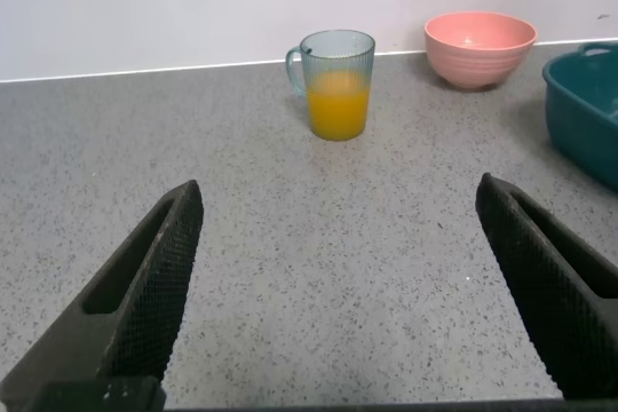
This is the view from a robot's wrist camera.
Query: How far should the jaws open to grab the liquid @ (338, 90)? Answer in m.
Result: 0.068 m
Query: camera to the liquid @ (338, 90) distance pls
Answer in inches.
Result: 16.1 in
